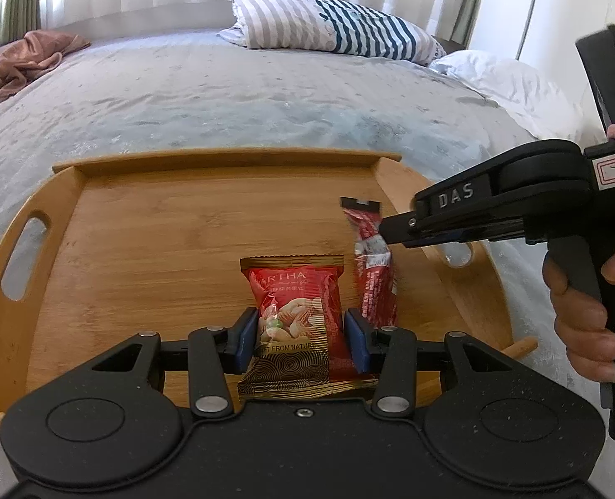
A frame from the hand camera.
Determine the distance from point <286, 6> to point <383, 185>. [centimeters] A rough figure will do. About 97cm
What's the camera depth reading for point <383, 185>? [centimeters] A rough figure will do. About 31cm
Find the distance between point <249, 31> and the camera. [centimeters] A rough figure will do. About 79cm
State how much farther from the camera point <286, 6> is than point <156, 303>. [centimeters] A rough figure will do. About 67cm
